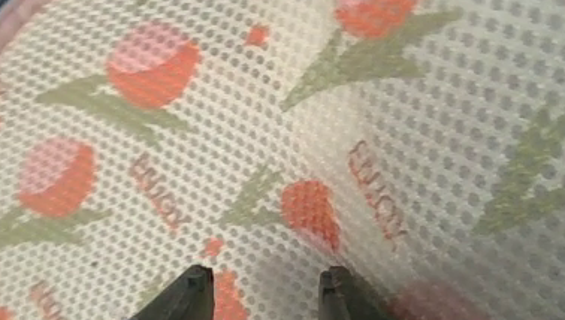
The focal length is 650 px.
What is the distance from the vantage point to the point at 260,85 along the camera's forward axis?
153 mm

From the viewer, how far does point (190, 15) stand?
165mm

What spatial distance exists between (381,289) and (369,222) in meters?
0.01

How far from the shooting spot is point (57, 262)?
188 mm

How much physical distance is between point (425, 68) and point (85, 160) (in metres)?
0.11

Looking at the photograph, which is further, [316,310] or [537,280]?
[316,310]

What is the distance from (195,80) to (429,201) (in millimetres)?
76

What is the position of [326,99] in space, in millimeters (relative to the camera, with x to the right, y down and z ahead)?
(9, -12, 135)

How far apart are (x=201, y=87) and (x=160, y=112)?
1.4 centimetres

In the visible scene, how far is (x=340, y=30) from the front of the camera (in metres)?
0.13

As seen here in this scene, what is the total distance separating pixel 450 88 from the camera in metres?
0.11

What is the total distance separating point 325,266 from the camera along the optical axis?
5.51 inches

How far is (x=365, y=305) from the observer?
0.11m

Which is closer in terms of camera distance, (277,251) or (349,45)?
(349,45)

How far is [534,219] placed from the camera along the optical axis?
96 millimetres

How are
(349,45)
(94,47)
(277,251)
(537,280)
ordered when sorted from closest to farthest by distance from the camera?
(537,280), (349,45), (277,251), (94,47)

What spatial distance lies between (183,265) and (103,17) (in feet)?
0.23

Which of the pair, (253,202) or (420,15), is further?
(253,202)

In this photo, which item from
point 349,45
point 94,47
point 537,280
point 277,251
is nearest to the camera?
point 537,280

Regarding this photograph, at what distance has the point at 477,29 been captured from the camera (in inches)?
4.11

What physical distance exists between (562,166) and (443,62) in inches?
1.09

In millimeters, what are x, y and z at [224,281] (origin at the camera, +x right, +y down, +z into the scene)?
(-14, 30, 159)

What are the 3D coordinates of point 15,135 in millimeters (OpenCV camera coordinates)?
(-78, -7, 191)
